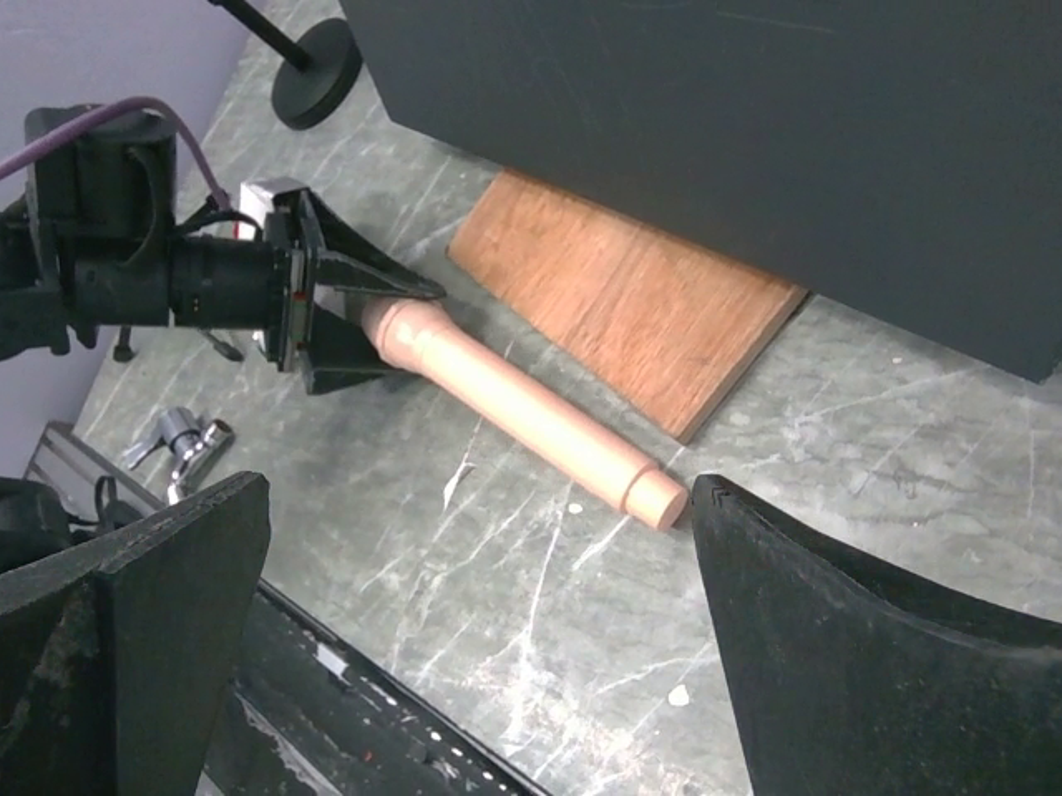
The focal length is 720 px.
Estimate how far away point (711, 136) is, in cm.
30.1
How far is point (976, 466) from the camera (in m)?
0.291
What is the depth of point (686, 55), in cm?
28.1
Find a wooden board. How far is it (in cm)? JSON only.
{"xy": [664, 314], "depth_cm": 37.9}
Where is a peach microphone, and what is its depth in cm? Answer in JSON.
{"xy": [425, 347], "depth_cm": 42.8}
